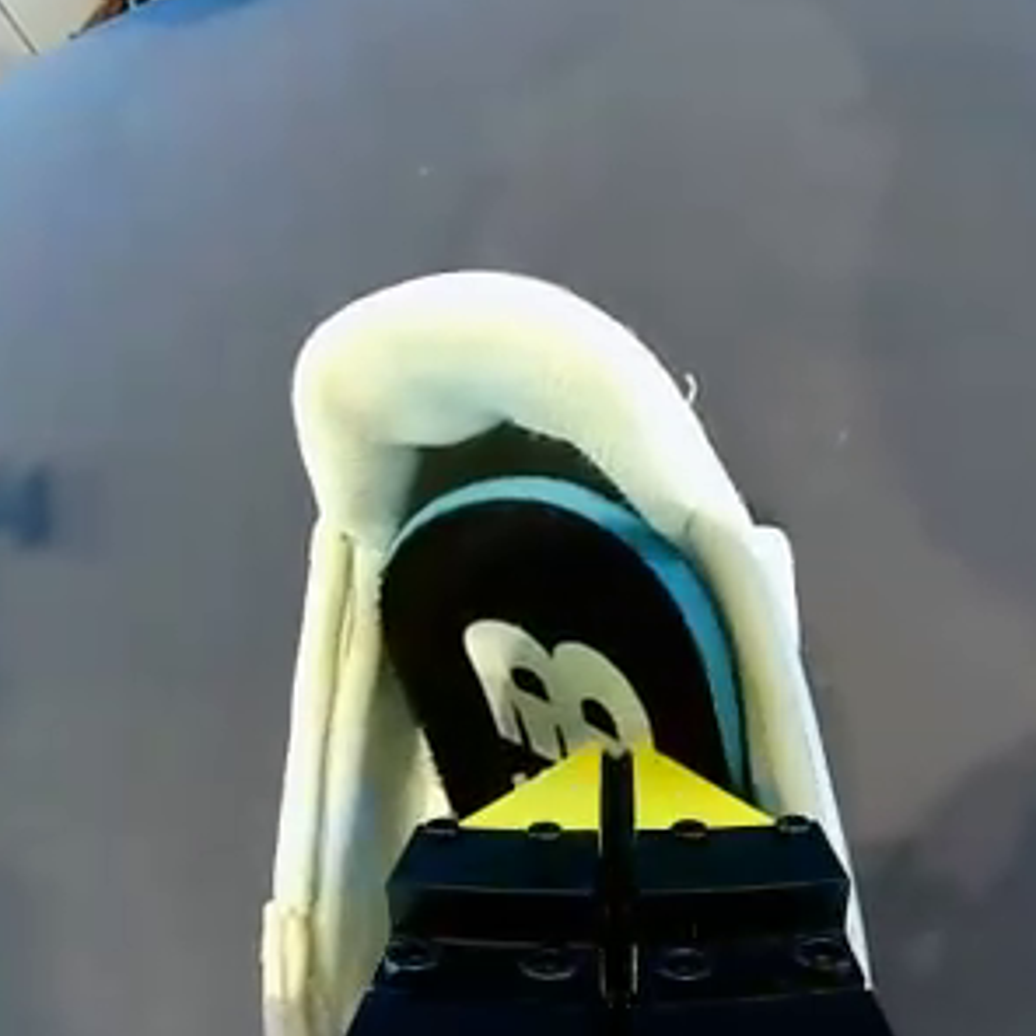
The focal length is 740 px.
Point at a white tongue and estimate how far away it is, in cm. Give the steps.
Location: (428, 362)
Edge pixels: (295, 414), (687, 404)
Apparent size = √((687 − 295)² + (414 − 404)²) = 392 px
Physical size ≈ 4.4 cm
Depth = focal length × physical size / apparent size = 740 × 4.4 / 392 = 8.3 cm
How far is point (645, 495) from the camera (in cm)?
8.6
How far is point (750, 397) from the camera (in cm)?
20.0
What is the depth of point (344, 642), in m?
0.101
